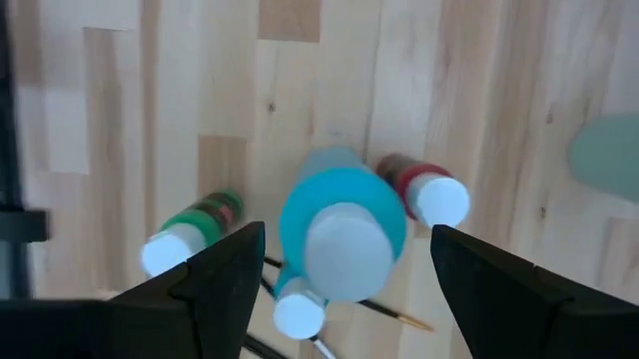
1. how far is the white cap at (349, 259) away from the gripper tips
In centimeters, please. Roughly is fine. Reply in plain English.
1 centimetre in a straight line.
2. What two moves in the plane perpendicular to the gripper's axis would put the TCP in line with the taller teal paint bottle? In centimeters, please. Roughly is fine. Reply in plain English.
Needs 0 centimetres to the left and 1 centimetre up to point at the taller teal paint bottle.
